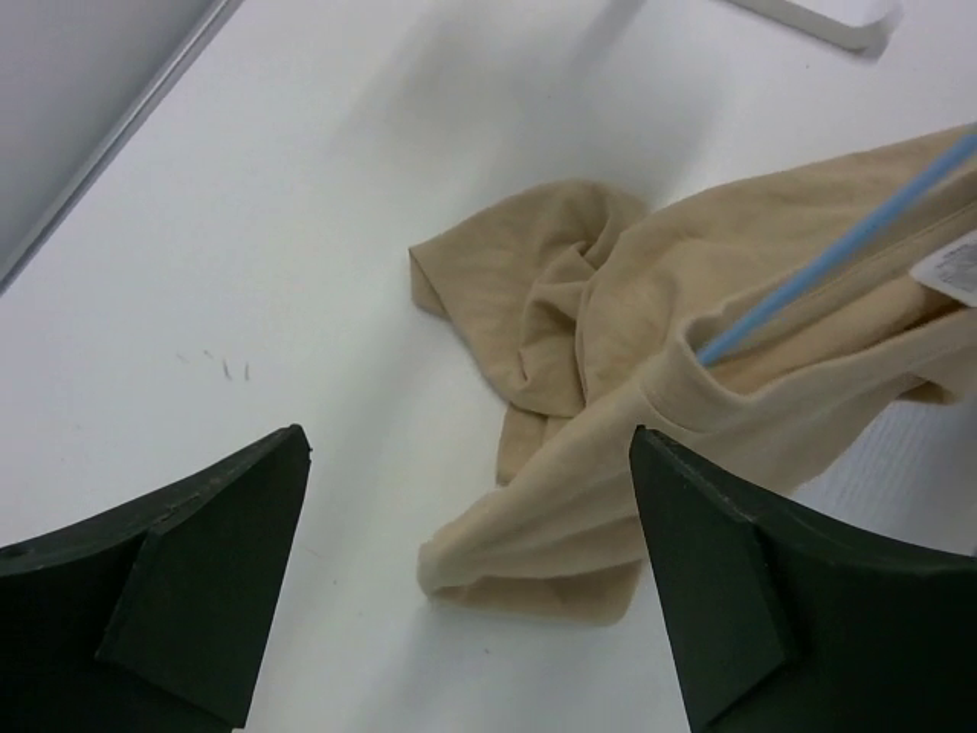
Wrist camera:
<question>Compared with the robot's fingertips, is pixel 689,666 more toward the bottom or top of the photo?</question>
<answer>bottom</answer>
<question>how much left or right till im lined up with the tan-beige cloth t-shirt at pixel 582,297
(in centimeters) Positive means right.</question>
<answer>6.3</answer>
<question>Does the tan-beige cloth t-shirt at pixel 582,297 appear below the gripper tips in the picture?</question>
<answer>no</answer>
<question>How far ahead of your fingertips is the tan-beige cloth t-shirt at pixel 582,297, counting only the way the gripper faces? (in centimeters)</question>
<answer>19.2</answer>
